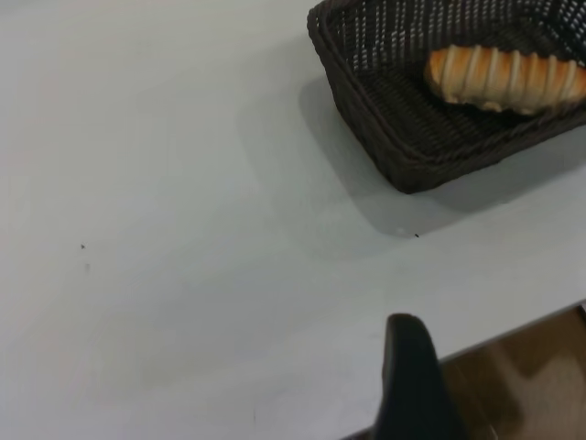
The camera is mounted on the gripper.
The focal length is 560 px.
How far away does the basket at pixel 367,101 sit from the point where this was shot?
A) 19.3 centimeters
B) 42.2 centimeters
C) 92.2 centimeters
-> B)
Tell me the distance from the camera to the point at 417,192.
A) 33.7 centimeters
B) 49.3 centimeters
-> B)
If I'm looking through this camera, how far away is the point at 363,149?
A) 101.4 centimeters
B) 52.7 centimeters
-> B)
Is the point at 218,418 in front of the point at 231,50, as seen from the camera?
A) No
B) Yes
-> B)
From this vantage point, how far off is the point at 360,192?
A) 50.5 centimeters
B) 12.6 centimeters
C) 25.2 centimeters
D) 101.2 centimeters
-> A)
Estimate the camera's range to the point at 548,260.
A) 10.8 centimeters
B) 22.4 centimeters
C) 46.5 centimeters
-> C)
Give me the range from the camera to the point at 529,315.
A) 44.3 centimeters
B) 79.7 centimeters
-> A)
